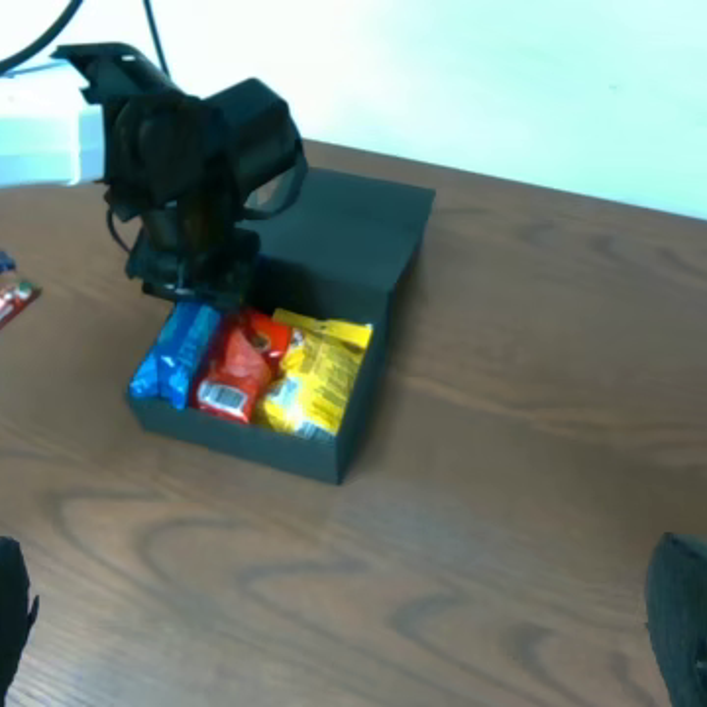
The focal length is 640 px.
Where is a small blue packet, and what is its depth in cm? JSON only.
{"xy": [165, 374], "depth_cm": 55.8}
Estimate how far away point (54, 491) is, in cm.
59.3
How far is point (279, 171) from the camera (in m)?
0.467
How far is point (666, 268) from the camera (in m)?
0.733
